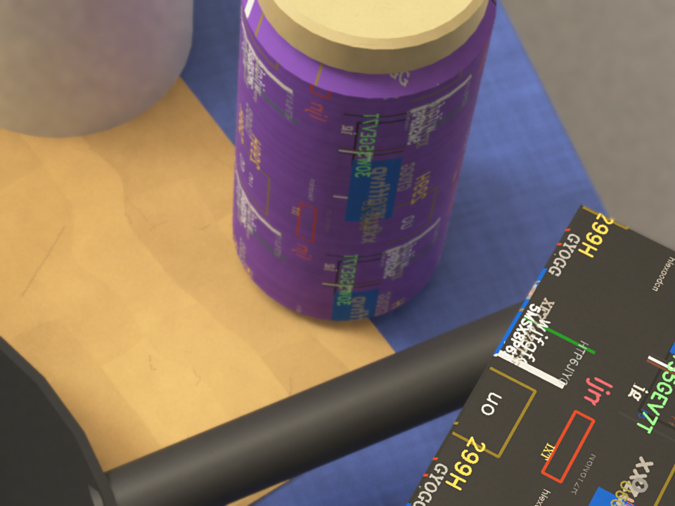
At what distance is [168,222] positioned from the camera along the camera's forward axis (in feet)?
2.12

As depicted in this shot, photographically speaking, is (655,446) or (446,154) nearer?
(655,446)

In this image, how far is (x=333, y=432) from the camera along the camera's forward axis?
551 millimetres

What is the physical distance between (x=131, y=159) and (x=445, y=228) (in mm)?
113

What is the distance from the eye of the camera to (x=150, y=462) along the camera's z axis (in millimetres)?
552

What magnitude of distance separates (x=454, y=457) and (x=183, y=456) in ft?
0.62

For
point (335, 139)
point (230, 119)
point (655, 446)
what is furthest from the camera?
point (230, 119)

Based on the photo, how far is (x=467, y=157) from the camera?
0.67m

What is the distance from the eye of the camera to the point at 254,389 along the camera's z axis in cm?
61.6

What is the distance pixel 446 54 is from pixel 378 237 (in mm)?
83

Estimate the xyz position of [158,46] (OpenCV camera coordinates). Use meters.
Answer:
(-0.059, -0.068, 0.642)

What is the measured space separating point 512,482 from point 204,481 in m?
0.19

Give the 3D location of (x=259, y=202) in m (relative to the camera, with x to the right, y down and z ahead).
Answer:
(-0.023, -0.015, 0.586)

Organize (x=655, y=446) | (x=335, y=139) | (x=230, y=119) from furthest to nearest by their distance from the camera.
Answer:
1. (x=230, y=119)
2. (x=335, y=139)
3. (x=655, y=446)

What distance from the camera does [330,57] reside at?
509 mm

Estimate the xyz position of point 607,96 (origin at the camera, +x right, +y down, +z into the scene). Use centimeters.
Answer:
(20.0, -11.6, 145.4)

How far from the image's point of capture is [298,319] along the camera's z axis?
0.63 m

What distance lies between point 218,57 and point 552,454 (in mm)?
334

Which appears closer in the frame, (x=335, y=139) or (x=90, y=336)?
(x=335, y=139)

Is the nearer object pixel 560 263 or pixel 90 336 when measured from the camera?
pixel 560 263

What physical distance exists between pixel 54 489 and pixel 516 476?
226 mm

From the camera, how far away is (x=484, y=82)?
2.241 ft

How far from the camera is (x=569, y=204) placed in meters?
0.66
